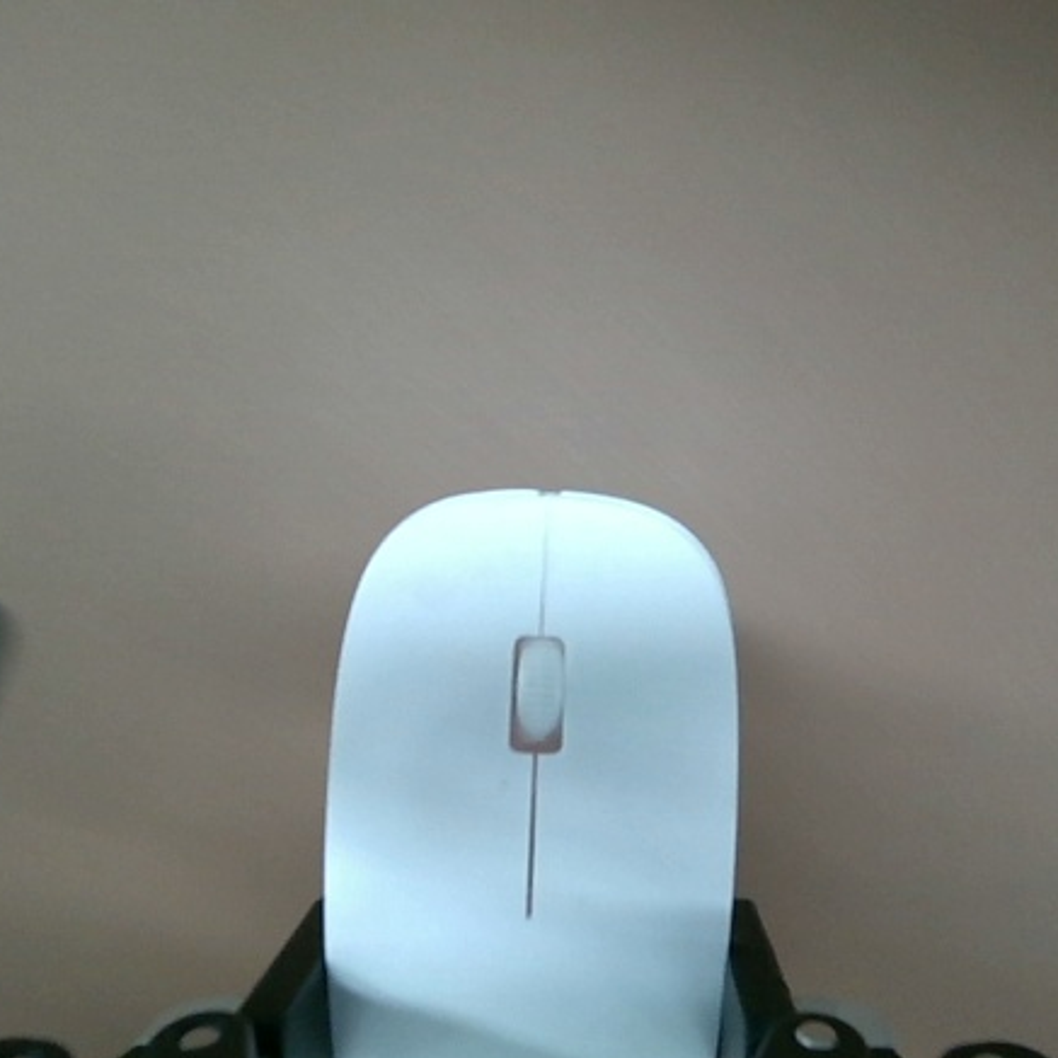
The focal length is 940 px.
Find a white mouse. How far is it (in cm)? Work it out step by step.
Pixel: (531, 800)
Edge pixels: (328, 826), (734, 826)
Apparent size = 734 − 328 = 406 px
Physical size ≈ 5.6 cm
Depth = focal length × physical size / apparent size = 940 × 5.6 / 406 = 13.0 cm
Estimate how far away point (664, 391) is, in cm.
26.0
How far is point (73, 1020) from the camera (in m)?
0.275
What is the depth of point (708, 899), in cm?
13.1
